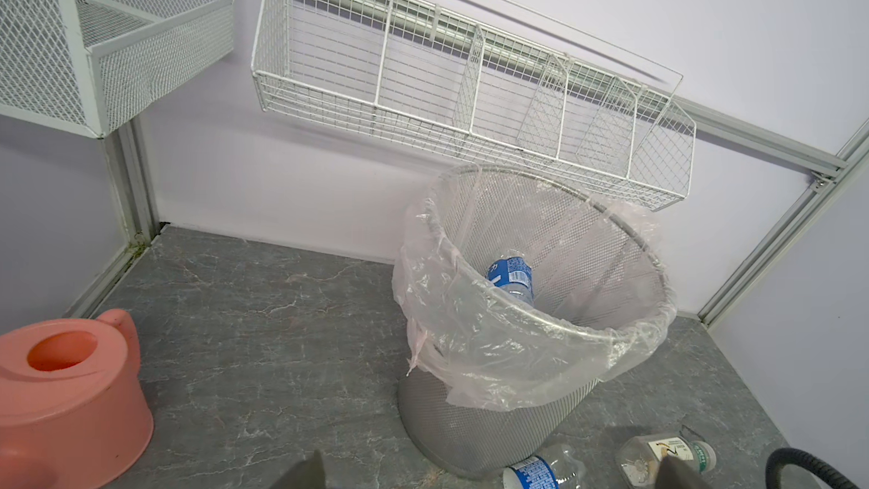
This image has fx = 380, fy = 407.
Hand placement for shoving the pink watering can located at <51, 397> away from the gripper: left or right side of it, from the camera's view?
right

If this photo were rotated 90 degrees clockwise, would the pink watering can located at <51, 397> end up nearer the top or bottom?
top

